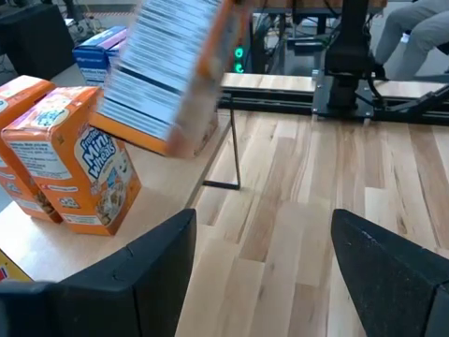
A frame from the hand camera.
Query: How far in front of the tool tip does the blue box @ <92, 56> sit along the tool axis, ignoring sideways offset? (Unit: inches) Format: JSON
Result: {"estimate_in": 9.8}
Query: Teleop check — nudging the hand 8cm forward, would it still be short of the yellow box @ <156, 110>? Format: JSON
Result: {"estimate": false}
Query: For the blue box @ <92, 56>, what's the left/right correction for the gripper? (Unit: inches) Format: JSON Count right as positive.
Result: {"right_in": -6.7}
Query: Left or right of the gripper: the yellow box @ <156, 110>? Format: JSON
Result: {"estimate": "left"}
